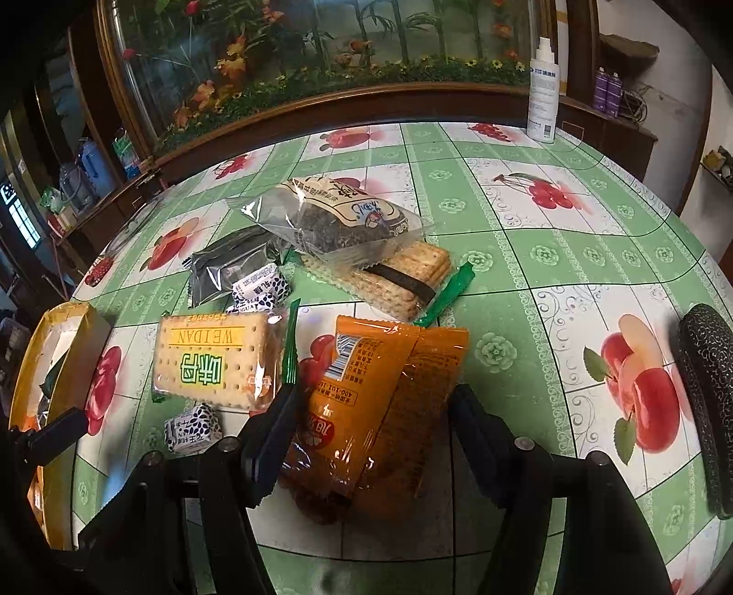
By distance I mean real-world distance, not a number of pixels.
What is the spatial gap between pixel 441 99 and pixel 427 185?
35.98 inches

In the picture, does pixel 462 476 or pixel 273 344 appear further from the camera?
pixel 273 344

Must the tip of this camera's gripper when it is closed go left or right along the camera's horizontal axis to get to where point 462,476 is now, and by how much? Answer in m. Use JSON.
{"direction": "right", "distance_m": 0.036}

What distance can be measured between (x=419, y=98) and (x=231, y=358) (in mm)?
1096

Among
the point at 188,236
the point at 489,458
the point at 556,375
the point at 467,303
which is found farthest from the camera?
the point at 188,236

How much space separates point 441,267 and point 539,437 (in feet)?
0.33

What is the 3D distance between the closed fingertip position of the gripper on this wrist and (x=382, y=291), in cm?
5.1

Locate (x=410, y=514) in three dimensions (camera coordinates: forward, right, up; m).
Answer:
(0.095, 0.015, -0.082)

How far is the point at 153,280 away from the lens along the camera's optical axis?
22.3 centimetres

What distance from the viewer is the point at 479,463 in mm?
76

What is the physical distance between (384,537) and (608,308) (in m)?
0.18

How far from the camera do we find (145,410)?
137 mm

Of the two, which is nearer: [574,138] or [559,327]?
[559,327]

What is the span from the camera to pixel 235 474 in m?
0.07

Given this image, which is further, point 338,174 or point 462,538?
point 338,174

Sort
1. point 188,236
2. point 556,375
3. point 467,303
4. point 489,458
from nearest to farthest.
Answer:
point 489,458 < point 556,375 < point 467,303 < point 188,236

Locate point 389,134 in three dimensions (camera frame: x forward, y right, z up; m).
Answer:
(0.336, 0.022, 0.253)

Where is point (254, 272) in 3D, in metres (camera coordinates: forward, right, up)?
(0.165, -0.075, 0.027)

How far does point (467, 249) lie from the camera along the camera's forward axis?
0.591 feet

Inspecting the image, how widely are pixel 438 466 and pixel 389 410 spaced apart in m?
0.03

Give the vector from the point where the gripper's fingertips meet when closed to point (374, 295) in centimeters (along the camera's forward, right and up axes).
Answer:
(2.0, -0.1, 4.7)

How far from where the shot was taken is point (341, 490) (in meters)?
0.10

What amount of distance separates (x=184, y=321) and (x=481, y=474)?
16.0 cm

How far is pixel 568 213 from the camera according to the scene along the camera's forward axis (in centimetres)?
19.6

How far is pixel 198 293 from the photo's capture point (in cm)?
15.8

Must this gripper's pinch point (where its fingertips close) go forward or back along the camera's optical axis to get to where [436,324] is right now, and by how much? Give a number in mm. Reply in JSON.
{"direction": "forward", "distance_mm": 19}

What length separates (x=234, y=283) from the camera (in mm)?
163
